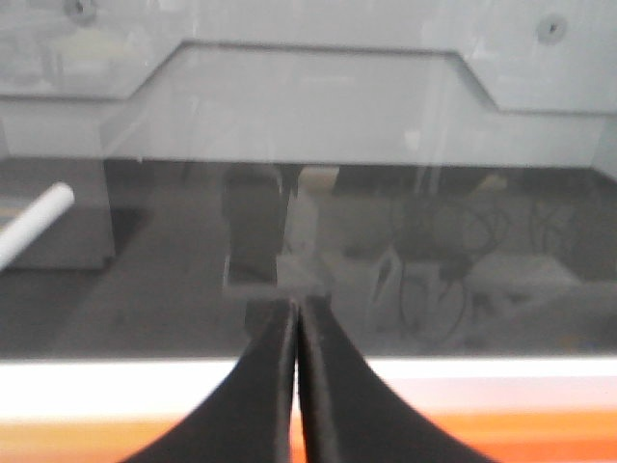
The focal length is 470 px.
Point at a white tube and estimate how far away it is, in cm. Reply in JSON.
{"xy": [34, 226], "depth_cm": 63.0}
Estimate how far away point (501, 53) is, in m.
0.909
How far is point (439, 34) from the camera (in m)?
0.888
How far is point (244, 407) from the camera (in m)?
0.071
